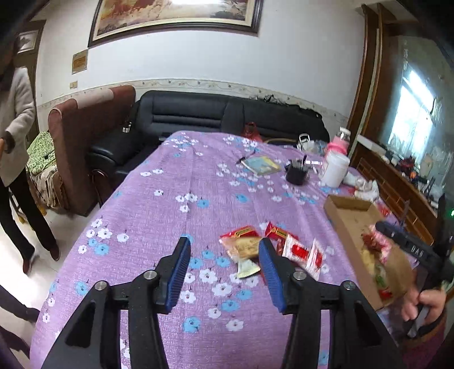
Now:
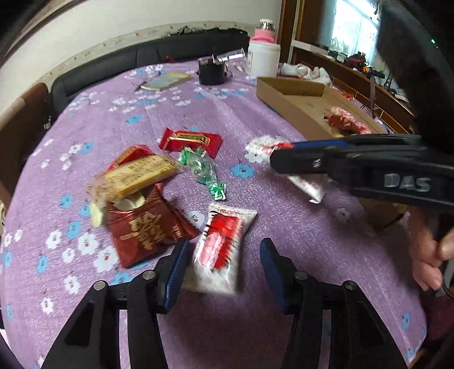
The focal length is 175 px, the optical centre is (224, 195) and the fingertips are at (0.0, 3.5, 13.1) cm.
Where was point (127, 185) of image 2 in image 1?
[251, 253]
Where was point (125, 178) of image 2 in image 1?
[249, 247]
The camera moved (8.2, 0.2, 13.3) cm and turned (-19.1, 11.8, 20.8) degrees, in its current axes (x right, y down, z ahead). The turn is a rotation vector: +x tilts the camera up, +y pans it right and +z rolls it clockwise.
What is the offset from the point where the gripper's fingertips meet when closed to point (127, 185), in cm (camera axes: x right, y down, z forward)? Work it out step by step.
In image 1: (251, 253)
Lens distortion: too large to triangulate
Estimated depth ≈ 12.9 cm
Right of the camera ≈ -8.1 cm
Down from the camera ≈ -0.8 cm
Offset = (right, down, depth) − fingertips = (-8.1, -0.8, 12.9) − (0.0, 3.5, 13.1) = (-8.1, -4.3, -0.2) cm
Would the fingertips close on that exact spot? no
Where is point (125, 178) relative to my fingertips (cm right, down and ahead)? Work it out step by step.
In image 1: (249, 247)
Lens distortion: too large to triangulate
Estimated depth ≈ 13.3 cm
Right of the camera ≈ -8.6 cm
Down from the camera ≈ -1.5 cm
Offset = (right, down, depth) − fingertips = (-8.6, -1.5, 13.3) − (0.0, 3.5, 13.1) = (-8.6, -5.0, 0.2) cm
Would the fingertips close on that exact spot? no
